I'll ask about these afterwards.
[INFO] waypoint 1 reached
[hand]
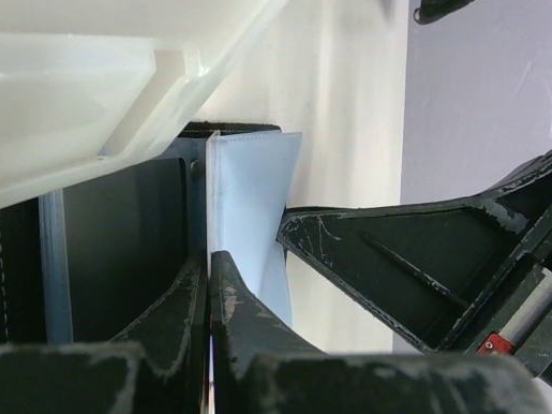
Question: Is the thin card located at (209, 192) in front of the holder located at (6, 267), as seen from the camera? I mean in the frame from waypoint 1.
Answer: No

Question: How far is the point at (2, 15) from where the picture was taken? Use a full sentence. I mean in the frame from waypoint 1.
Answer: The distance from the camera to the point at (2, 15) is 89 mm.

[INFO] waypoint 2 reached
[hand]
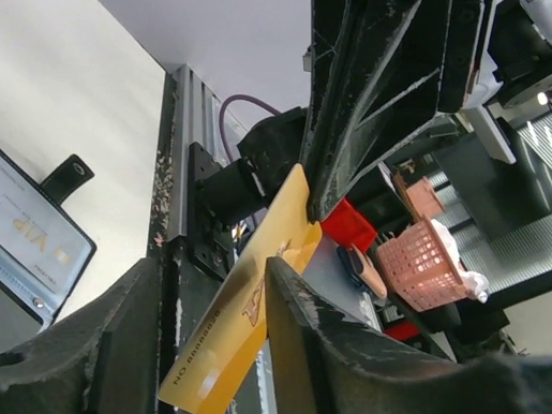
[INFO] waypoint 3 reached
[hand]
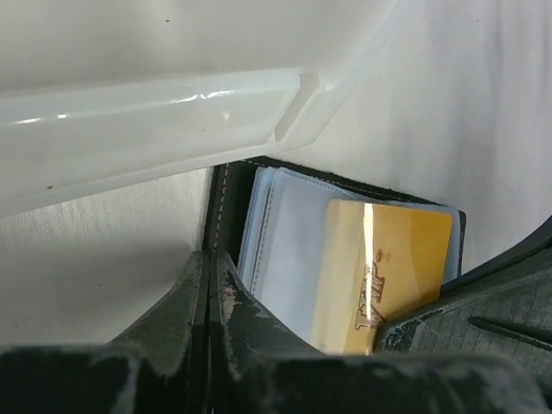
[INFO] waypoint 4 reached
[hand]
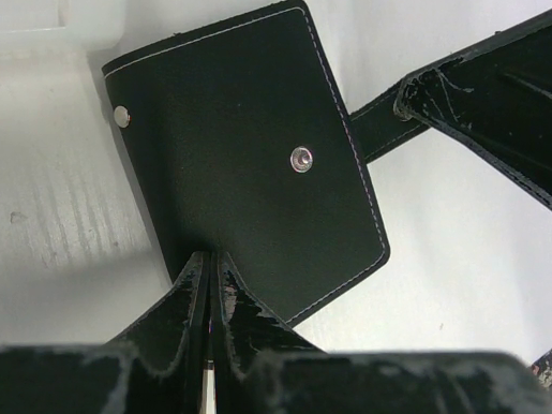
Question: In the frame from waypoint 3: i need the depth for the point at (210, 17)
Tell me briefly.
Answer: The point at (210, 17) is at a depth of 146 mm.

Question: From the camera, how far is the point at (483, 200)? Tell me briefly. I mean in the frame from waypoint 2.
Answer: The scene depth at the point at (483, 200) is 3646 mm.

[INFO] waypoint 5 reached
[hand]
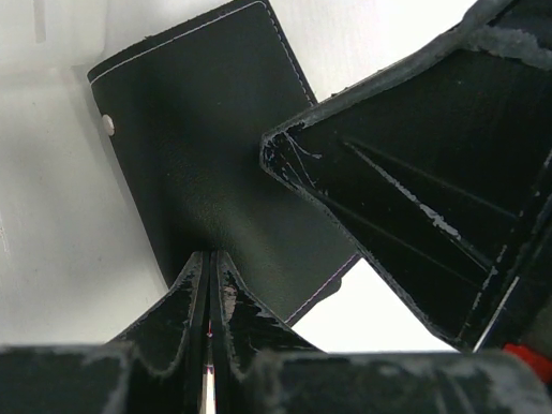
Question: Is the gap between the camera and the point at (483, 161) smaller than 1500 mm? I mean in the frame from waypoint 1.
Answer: Yes

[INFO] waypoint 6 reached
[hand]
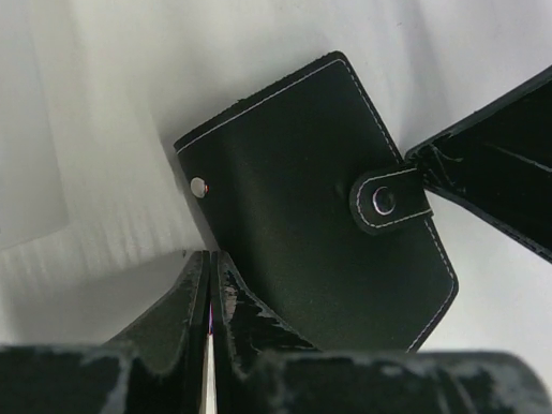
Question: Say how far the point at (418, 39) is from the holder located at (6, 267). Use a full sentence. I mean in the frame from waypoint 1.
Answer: The straight-line distance between the point at (418, 39) and the holder located at (6, 267) is 652 mm.

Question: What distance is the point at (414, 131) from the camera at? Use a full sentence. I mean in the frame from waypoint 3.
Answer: Measured from the camera, the point at (414, 131) is 224 mm away.

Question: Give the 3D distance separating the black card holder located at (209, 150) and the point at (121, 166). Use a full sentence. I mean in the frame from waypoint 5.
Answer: Taking depth into account, the black card holder located at (209, 150) and the point at (121, 166) are 29 mm apart.

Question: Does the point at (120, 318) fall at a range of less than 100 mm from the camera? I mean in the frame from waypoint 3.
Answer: No

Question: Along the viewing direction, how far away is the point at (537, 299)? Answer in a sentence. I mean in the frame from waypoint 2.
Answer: The distance from the camera to the point at (537, 299) comes out to 3506 mm.

